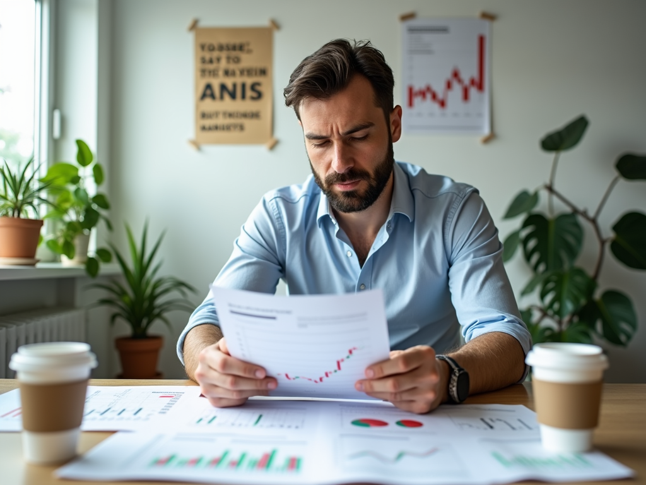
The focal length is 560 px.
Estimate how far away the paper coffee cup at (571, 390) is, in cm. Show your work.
Edges: (566, 342), (566, 452)
True size ≈ 14.0 cm
Apparent size = 452 - 342 = 110 px
Distance from the camera = focal length · true size / apparent size = 560 · 14.0 / 110 = 71.3 cm
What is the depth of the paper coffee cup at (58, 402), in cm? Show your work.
Edges: (52, 342), (52, 463)
True size ≈ 15.0 cm
Apparent size = 463 - 342 = 121 px
Distance from the camera = focal length · true size / apparent size = 560 · 15.0 / 121 = 69.4 cm
